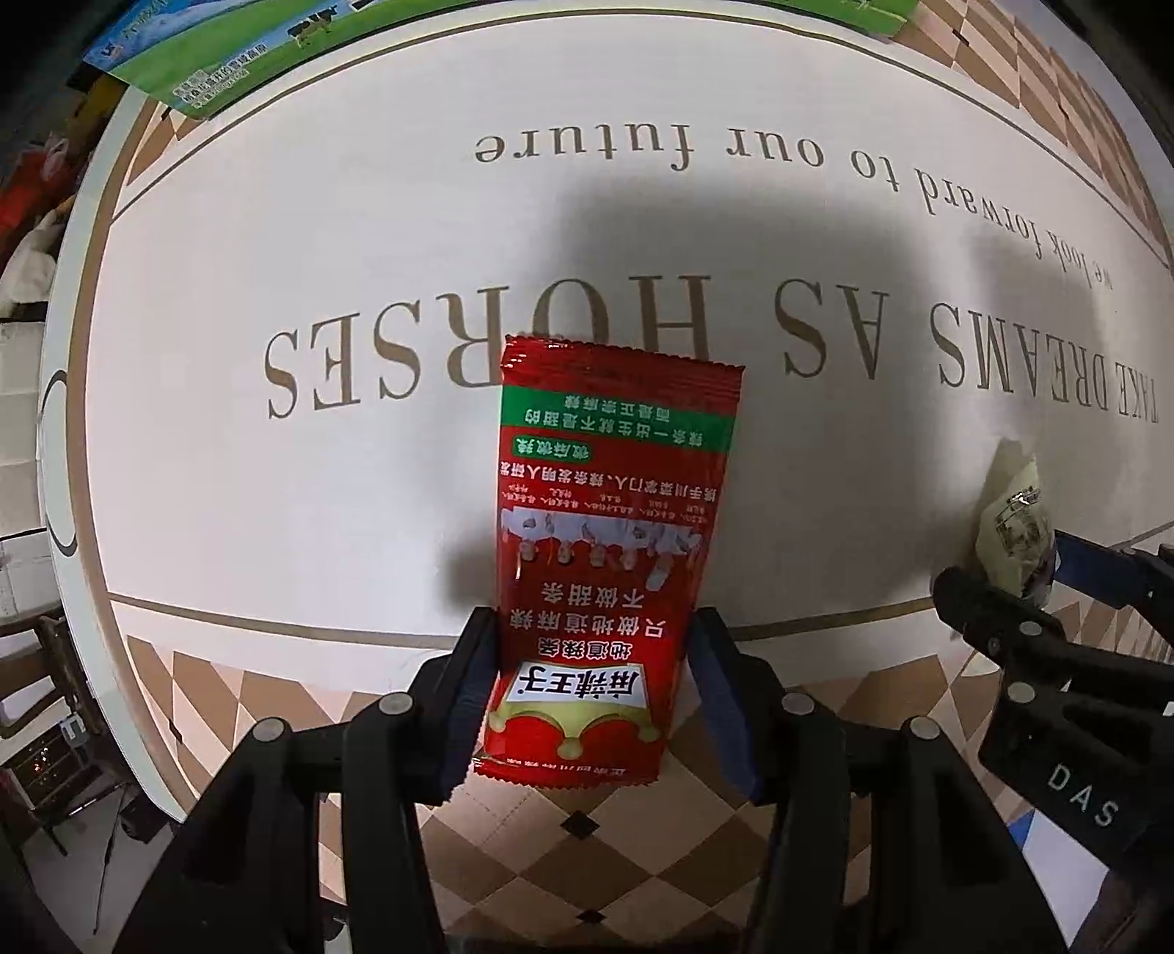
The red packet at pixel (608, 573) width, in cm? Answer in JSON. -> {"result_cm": 5.4}
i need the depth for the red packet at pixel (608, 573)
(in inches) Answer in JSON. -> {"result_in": 4.4}
